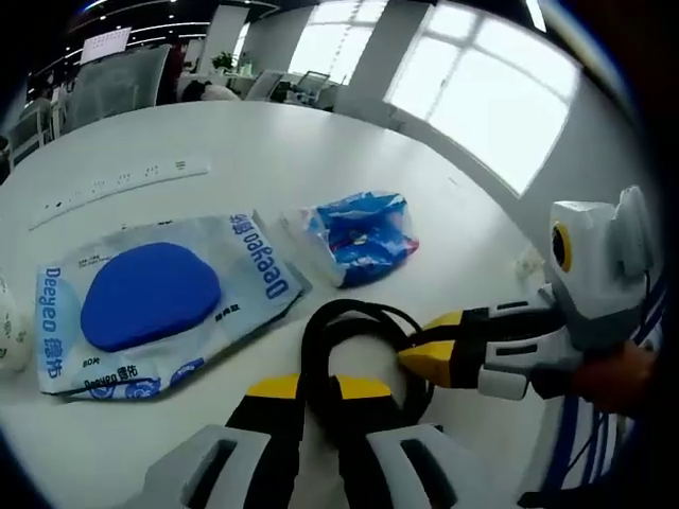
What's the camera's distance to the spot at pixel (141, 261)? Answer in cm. 12.7
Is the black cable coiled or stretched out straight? Coiled in loops
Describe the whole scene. A gripper with yellow-tipped fingers is at a black coiled cable on a white table, and a second similar gripper reaches in from the right. A pack of wipes with a blue lid, a crinkled blue plastic packet and a white power strip are also on the table. Behind it is a bright office with large windows, chairs and a plant.
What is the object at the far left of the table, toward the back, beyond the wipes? It is a long white power strip with a row of sockets.
